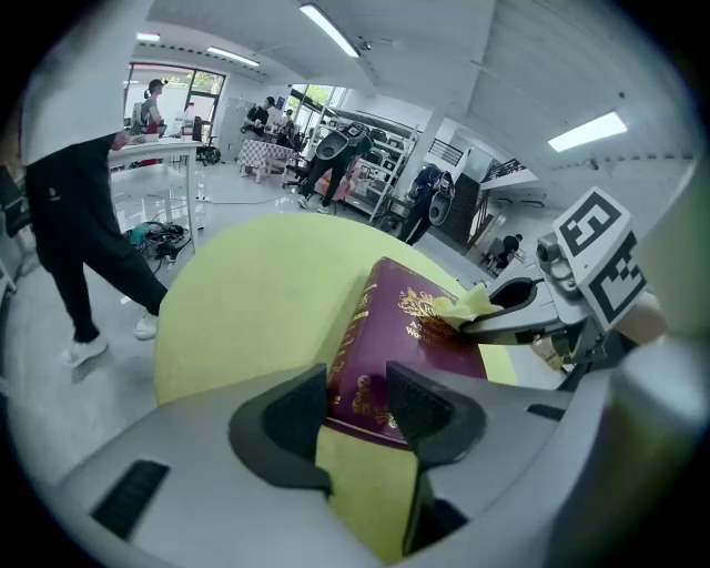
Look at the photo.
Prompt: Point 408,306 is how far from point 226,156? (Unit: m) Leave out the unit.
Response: 5.562

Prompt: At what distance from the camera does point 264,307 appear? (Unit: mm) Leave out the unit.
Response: 155

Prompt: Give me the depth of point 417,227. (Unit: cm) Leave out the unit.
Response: 230.6

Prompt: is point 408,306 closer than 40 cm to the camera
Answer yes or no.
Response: yes

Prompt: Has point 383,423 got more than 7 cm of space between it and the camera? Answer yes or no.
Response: yes

